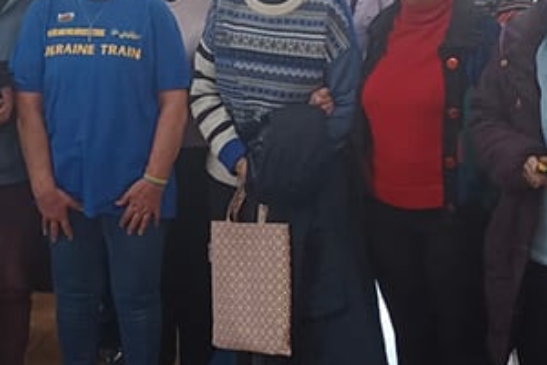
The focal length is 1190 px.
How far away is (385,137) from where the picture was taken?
2973 mm

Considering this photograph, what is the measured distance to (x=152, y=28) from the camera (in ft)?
10.3

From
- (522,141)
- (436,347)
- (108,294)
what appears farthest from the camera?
(108,294)

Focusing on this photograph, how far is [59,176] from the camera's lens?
3.20m

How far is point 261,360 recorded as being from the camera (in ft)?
10.4

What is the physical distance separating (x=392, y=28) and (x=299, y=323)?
81 cm

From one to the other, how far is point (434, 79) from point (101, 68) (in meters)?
0.87

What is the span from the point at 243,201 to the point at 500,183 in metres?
0.75

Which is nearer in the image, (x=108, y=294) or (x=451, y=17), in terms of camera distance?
(x=451, y=17)

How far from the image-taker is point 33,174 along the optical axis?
3.19 m

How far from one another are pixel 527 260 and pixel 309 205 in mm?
654

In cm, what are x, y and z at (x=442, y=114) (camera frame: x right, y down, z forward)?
(40, -16, 289)

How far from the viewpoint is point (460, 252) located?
9.65ft

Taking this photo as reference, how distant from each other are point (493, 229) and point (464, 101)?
34 centimetres

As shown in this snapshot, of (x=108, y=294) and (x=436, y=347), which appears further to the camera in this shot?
(x=108, y=294)

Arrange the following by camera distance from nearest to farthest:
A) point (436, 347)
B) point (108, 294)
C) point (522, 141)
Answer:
point (522, 141) → point (436, 347) → point (108, 294)

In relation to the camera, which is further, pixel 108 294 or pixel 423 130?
pixel 108 294

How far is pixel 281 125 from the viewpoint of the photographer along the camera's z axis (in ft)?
9.80

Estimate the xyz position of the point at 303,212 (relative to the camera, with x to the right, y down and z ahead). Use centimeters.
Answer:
(8, 8, 311)

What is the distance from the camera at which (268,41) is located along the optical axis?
3069 mm

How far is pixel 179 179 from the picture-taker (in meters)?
3.42

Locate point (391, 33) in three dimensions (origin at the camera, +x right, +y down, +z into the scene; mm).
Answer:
(292, -371, 2995)

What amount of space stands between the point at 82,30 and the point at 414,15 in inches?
34.1
